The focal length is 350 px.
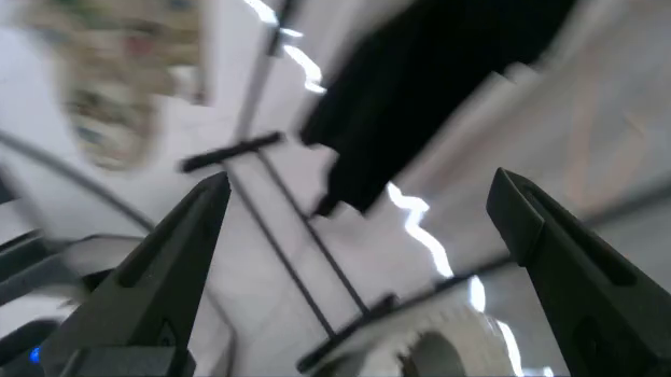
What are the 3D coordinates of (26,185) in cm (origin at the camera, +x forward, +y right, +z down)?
(92.1, -82.9, -0.7)

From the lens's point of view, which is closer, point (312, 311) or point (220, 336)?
point (220, 336)

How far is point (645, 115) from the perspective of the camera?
2.445 feet

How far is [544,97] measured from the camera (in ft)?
2.910

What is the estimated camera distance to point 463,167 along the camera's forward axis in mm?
1129

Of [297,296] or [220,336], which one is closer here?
[220,336]

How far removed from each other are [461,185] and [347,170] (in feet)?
2.045

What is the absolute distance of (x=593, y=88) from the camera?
0.799 metres

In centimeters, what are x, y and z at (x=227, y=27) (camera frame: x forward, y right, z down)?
(147.2, -45.6, -68.2)

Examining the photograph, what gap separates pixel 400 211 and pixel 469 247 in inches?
11.24

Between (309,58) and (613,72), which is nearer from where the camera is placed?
(613,72)

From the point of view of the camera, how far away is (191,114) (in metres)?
1.213

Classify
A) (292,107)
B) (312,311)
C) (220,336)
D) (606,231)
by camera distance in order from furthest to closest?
(292,107)
(312,311)
(606,231)
(220,336)

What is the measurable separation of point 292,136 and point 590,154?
0.940 m

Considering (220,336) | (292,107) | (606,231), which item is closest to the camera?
(220,336)

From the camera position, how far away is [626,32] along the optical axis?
2.383 feet

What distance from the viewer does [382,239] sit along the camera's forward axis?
1277mm

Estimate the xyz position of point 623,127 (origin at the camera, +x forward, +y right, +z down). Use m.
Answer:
(0.782, 0.649, -0.137)

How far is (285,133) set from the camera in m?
1.338

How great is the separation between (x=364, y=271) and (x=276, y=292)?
0.312 m

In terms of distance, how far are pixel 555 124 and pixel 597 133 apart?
9.3 cm

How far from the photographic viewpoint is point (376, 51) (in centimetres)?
45.2

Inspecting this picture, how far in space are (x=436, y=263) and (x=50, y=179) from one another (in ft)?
4.106
